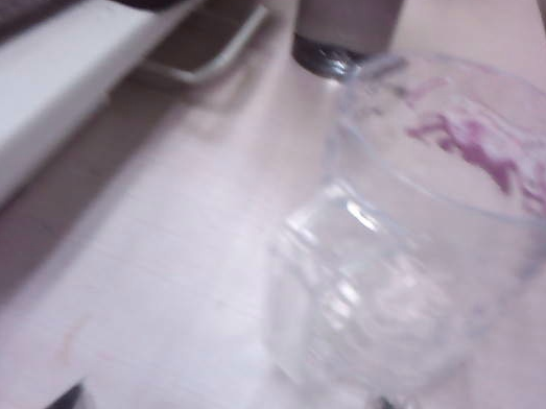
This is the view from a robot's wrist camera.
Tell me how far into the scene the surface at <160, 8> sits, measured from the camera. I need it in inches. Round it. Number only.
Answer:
10
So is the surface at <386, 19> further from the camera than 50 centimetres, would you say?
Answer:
No.
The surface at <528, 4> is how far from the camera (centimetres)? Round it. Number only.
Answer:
50
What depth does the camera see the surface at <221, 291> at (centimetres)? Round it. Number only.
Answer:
20
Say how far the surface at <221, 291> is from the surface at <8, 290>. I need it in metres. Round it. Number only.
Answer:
0.08
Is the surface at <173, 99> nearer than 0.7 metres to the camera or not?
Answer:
Yes.
